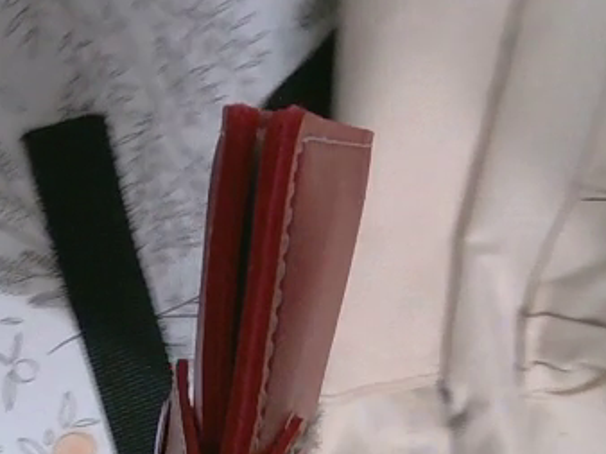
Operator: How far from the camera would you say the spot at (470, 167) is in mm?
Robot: Approx. 231 mm.
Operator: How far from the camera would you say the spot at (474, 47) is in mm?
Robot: Approx. 214 mm.
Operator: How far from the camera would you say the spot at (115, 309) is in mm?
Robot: Approx. 198 mm.
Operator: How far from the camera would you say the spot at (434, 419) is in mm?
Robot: Approx. 253 mm.
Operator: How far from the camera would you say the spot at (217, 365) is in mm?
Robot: Approx. 73 mm.
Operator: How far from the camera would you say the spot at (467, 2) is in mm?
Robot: Approx. 206 mm.
